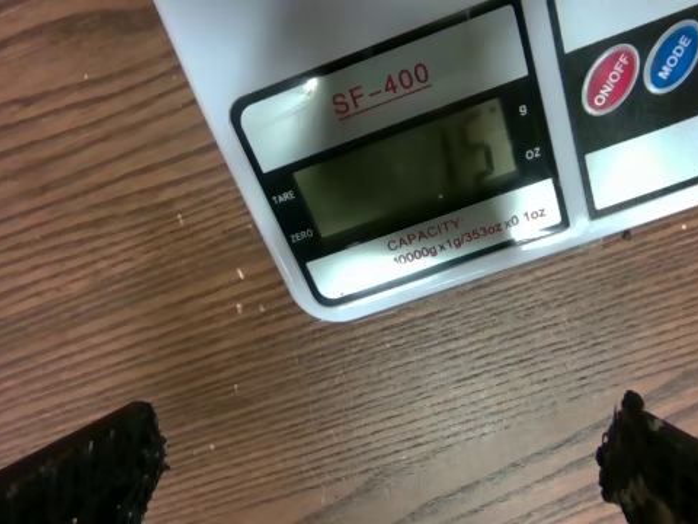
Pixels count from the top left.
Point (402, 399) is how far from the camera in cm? Approx. 15.0 centimetres.
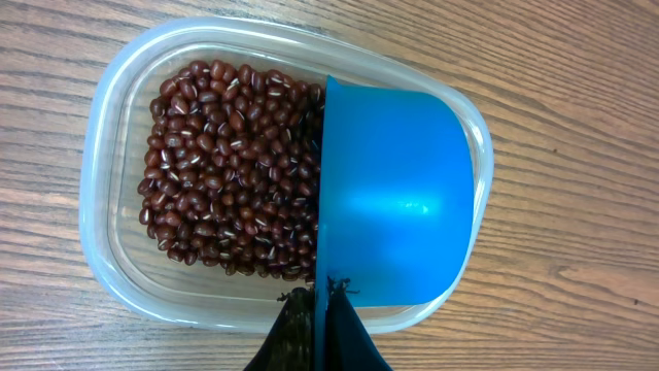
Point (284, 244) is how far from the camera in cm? Approx. 15.3 centimetres.
